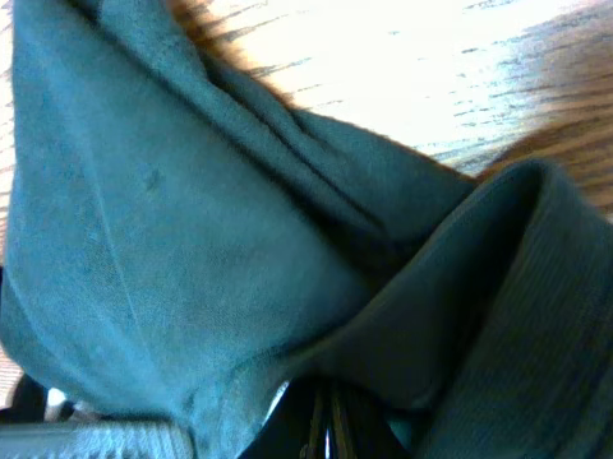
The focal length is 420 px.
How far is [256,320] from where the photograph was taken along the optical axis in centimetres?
11.7

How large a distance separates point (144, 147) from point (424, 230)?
79 millimetres

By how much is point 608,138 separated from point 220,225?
0.308 feet

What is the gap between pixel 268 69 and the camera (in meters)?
0.11

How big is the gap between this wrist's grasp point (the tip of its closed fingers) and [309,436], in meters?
0.04

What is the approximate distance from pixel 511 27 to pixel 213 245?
0.09m

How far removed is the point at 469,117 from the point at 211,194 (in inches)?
2.69

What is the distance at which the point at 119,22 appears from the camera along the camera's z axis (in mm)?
113

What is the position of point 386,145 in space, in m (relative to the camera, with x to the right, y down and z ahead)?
(0.020, -0.021, 0.101)

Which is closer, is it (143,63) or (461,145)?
(461,145)

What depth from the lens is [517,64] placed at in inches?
3.27

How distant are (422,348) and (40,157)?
135mm

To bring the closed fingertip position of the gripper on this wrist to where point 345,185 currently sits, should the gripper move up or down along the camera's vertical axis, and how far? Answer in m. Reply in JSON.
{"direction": "up", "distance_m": 0.046}

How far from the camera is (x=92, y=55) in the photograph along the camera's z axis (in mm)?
116

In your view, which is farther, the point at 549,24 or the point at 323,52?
the point at 323,52

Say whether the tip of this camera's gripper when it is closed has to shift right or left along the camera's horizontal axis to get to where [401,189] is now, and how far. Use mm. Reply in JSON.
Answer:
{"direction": "right", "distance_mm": 19}

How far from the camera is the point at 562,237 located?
0.269ft

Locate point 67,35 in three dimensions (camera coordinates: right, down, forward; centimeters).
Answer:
(-6.7, -5.4, 11.7)

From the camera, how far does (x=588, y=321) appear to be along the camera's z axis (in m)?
0.08

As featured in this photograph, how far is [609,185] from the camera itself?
84mm

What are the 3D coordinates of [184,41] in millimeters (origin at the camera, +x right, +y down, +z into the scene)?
(-32, -49, 110)

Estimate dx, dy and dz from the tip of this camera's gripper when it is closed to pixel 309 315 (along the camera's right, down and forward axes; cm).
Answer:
(-0.3, -1.2, 1.5)

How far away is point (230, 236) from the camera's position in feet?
0.38

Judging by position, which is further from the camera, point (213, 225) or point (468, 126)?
point (213, 225)
